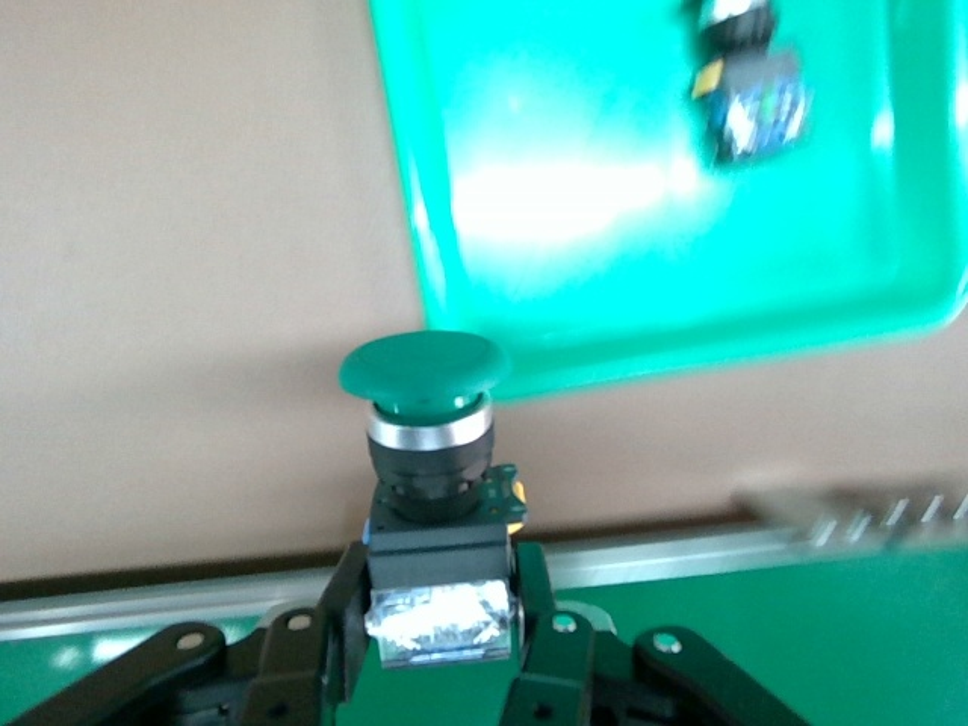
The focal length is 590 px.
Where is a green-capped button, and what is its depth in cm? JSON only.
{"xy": [425, 377], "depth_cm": 12.7}
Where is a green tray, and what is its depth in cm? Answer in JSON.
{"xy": [583, 233], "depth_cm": 28.3}
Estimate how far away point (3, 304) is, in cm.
28.5
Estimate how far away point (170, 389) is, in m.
0.292
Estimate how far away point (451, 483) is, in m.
0.132
